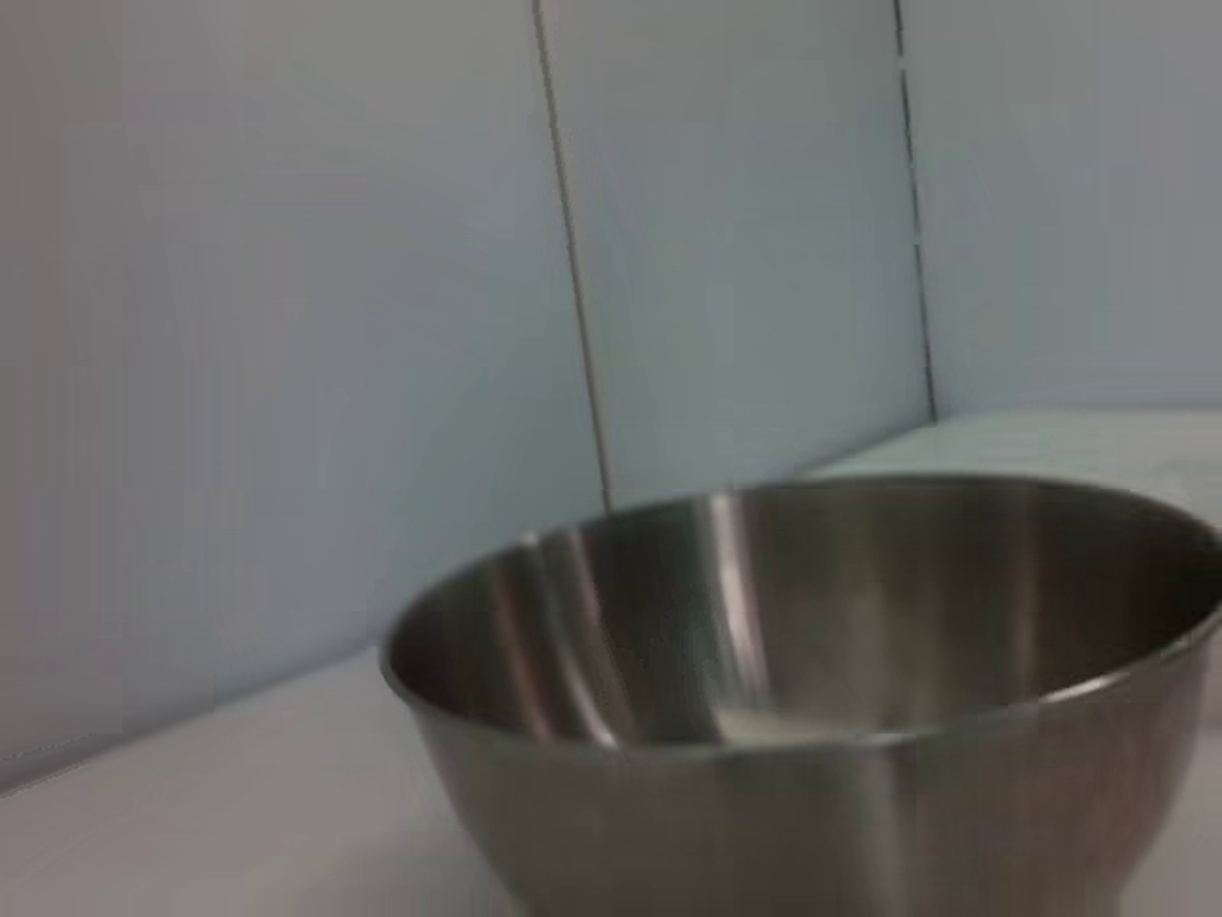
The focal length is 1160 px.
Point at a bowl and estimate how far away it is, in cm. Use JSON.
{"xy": [867, 696], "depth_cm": 38.7}
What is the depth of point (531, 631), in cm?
36.9
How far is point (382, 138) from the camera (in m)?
0.59
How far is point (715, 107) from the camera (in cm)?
76.0
